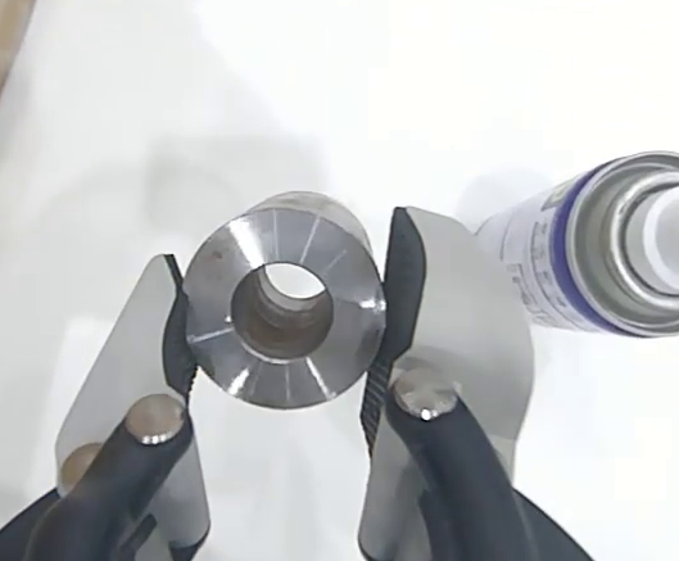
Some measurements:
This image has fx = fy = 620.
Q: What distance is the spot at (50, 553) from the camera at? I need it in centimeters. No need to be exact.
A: about 7 cm
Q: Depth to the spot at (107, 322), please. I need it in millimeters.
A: about 236 mm
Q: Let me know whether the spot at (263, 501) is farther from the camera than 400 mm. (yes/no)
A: no
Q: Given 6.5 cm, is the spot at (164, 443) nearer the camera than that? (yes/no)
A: no
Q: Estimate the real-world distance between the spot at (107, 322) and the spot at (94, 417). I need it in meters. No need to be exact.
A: about 0.16 m
